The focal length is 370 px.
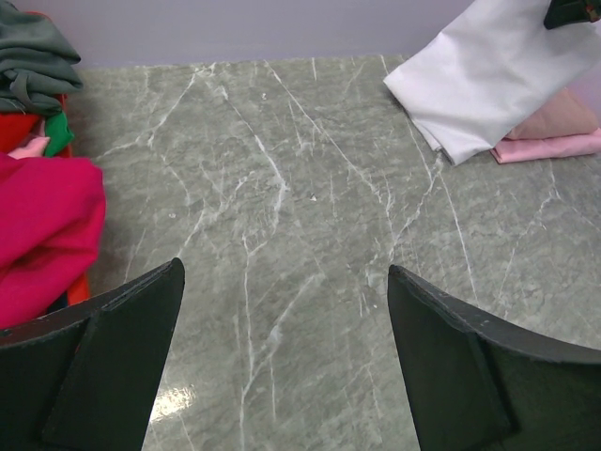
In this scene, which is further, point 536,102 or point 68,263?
point 536,102

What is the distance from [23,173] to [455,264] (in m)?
0.476

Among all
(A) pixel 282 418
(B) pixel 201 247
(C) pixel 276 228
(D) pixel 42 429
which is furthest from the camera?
(C) pixel 276 228

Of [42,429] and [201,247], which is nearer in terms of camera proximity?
[42,429]

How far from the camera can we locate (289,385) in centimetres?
35.7

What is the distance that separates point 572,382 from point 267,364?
0.341 meters

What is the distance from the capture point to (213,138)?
50.2 cm

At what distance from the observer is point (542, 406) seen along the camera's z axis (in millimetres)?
56

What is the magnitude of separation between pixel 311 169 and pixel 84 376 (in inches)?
17.69

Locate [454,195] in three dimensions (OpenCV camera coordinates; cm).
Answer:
(23.1, -4.8, 54.7)

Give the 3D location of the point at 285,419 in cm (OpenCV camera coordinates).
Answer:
(-1.3, 17.9, 34.1)

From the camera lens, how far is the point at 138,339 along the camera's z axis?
0.108 m

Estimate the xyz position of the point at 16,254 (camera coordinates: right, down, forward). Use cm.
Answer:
(-19.6, 1.8, 25.1)

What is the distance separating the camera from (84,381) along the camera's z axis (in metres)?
0.082

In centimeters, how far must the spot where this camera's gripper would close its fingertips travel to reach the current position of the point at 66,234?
21.6

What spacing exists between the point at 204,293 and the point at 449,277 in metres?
0.302

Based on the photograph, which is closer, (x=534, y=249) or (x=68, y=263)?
(x=68, y=263)

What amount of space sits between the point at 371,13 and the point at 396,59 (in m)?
0.114

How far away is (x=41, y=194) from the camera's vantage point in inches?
11.00

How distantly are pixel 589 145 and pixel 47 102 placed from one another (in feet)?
2.718

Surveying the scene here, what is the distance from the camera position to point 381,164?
0.547 m

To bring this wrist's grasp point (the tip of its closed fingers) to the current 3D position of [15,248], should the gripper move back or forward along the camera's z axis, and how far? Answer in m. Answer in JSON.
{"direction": "forward", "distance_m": 0.102}

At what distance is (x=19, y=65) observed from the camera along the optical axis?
1.126 ft

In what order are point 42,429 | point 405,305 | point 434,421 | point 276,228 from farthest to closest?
point 276,228
point 405,305
point 434,421
point 42,429

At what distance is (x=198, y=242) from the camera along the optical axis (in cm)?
41.5

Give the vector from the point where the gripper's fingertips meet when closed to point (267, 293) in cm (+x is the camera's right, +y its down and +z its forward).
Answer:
(-2.9, 5.4, 25.2)

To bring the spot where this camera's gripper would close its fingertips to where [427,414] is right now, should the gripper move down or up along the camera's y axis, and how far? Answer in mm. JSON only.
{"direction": "down", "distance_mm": 34}
